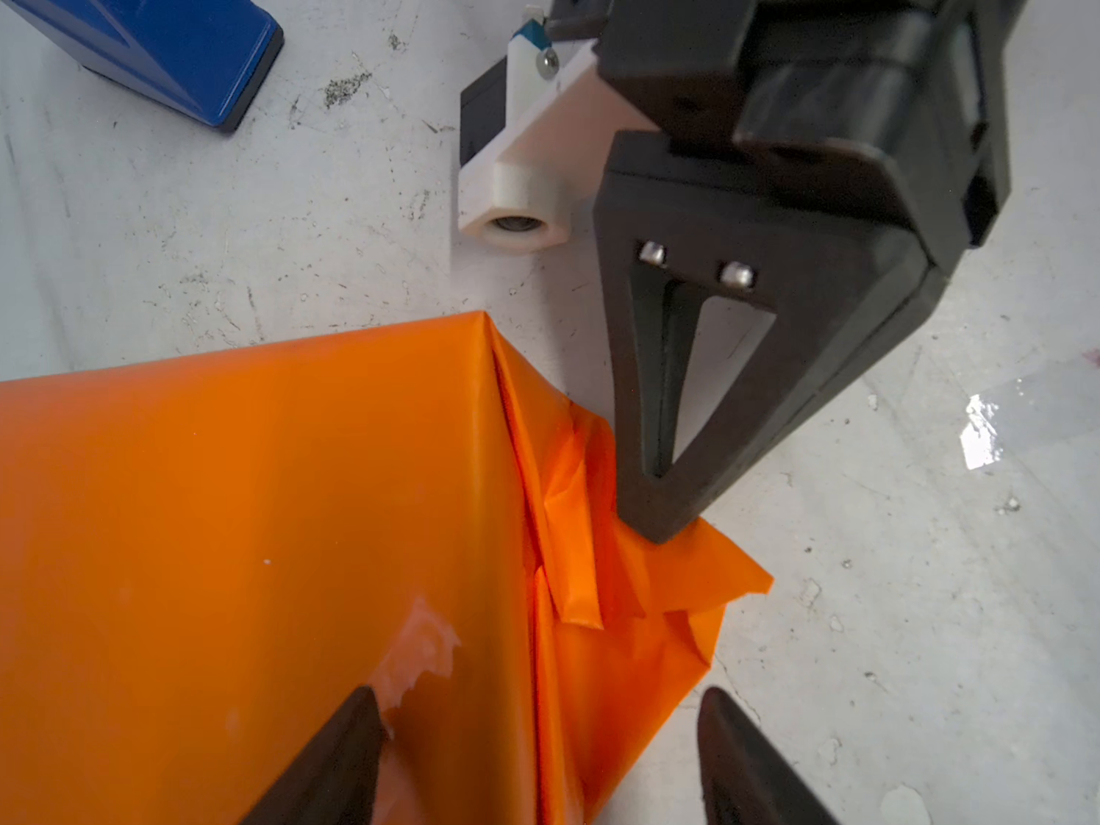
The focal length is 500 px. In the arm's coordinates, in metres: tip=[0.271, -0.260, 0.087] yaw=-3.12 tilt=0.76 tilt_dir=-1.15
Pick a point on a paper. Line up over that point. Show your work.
Paper: at (620, 565)
Spot straight below the gripper: (605, 663)
Error right in the image ≈ 0.007 m
Error up in the image ≈ 0.027 m
Image right, in the arm's axes = (cos(yaw), sin(yaw)) = (cos(-3.12), sin(-3.12)) = (-1.000, -0.022)
Image up, in the arm's axes = (-sin(yaw), cos(yaw)) = (0.022, -1.000)
Move = error right * image right + error up * image up = 0.007 * (-1.000, -0.022) + 0.027 * (0.022, -1.000) = (-0.006, -0.027) m
Goal = tip + move = (0.271, -0.260) + (-0.006, -0.027) = (0.265, -0.287) m
Distance to move = sqrt((-0.006)^2 + (-0.027)^2) = 0.028 m
Lined up already (within 0.02 m)? 0.028 >= 0.02, so no
